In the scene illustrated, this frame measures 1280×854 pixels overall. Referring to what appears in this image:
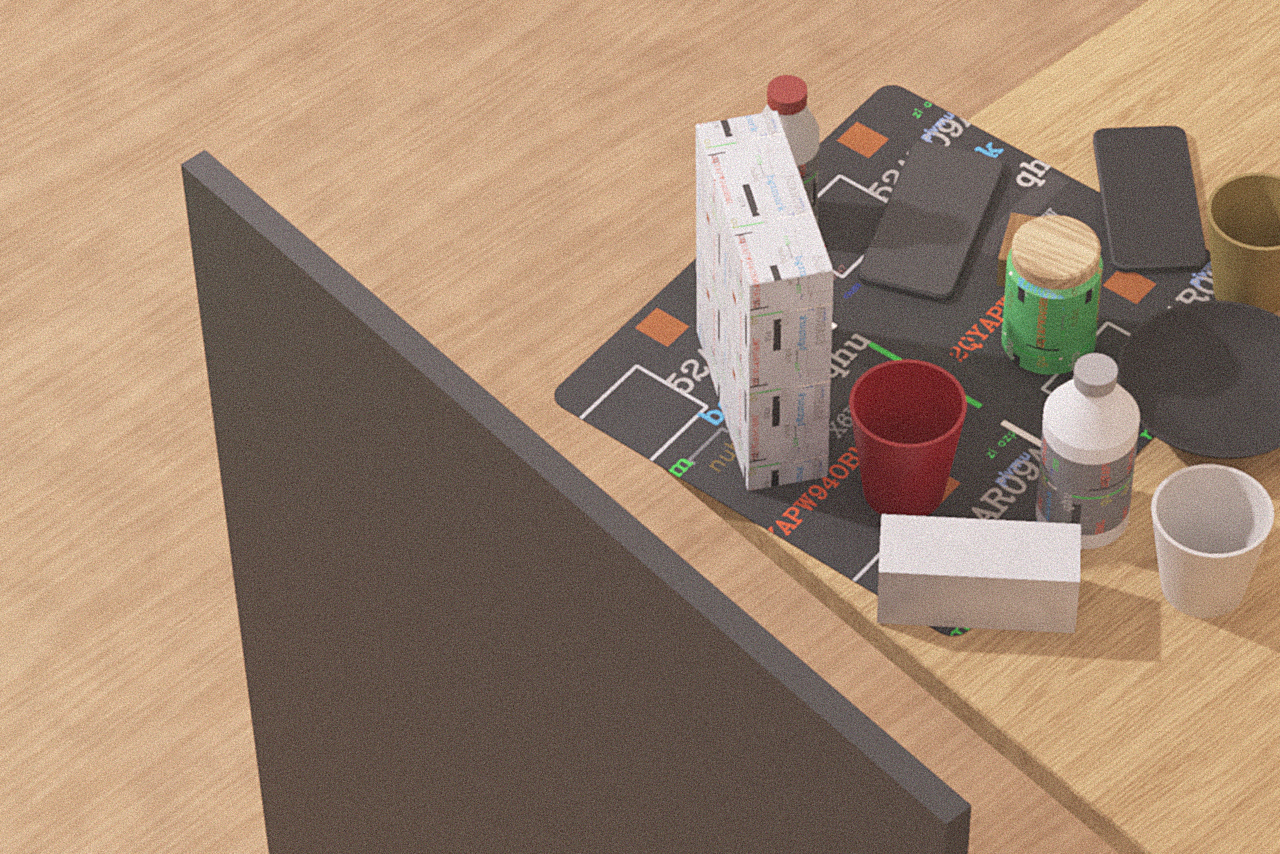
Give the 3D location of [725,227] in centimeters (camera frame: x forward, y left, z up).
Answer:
(315.8, -6.0, 14.0)

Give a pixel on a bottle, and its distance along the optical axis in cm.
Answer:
[1088,453], 314.8 cm

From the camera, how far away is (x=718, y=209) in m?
3.174

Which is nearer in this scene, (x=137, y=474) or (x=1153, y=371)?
(x=1153, y=371)

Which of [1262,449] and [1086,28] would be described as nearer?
[1262,449]

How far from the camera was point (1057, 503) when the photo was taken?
126.00 inches

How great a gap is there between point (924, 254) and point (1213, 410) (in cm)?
25.9

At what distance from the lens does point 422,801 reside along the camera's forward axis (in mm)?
3145

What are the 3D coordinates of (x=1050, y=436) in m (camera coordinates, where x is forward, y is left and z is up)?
(3.161, -0.289, -0.007)

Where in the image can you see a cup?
[1246, 240]

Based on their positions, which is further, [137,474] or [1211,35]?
[137,474]

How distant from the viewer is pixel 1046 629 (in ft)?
10.414

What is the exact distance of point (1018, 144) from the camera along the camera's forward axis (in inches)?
137.76

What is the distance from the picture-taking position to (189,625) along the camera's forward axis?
13.377 ft

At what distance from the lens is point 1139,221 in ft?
11.251

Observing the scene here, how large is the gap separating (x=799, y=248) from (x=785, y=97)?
0.242m

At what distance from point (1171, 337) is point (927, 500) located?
24.7cm

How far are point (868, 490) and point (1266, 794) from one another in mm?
371

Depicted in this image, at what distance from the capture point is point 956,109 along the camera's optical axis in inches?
177.30
